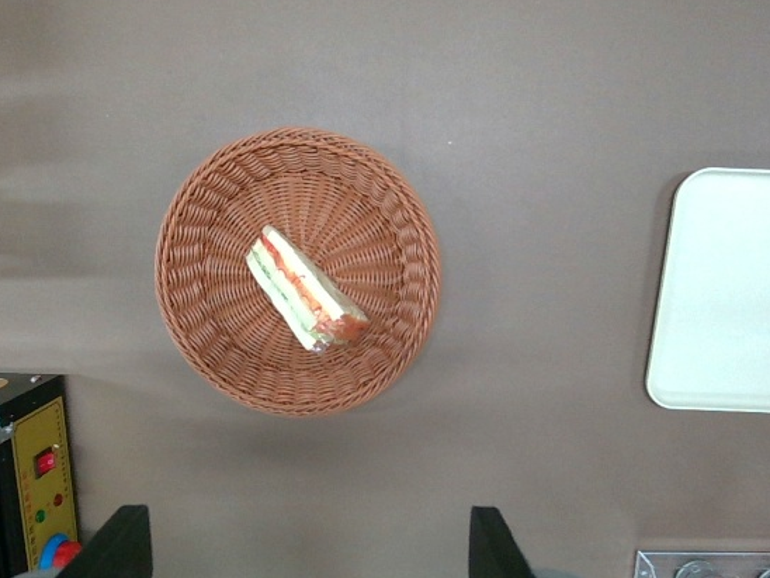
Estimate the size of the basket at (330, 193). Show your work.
Real size ≈ 29.3 cm
Edge pixels: (297, 128), (297, 415)
Size in pixels = 415 - 128 = 287 px
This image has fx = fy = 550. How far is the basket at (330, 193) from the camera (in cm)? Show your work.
Distance from the camera = focal length · real size / size in pixels = 550 · 29.3 / 287 = 56.1 cm
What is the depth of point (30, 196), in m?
0.599
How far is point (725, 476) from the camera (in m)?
0.646
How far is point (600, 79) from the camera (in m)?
0.559
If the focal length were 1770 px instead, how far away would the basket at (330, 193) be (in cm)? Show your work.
Distance from the camera = focal length · real size / size in pixels = 1770 · 29.3 / 287 = 180.7 cm
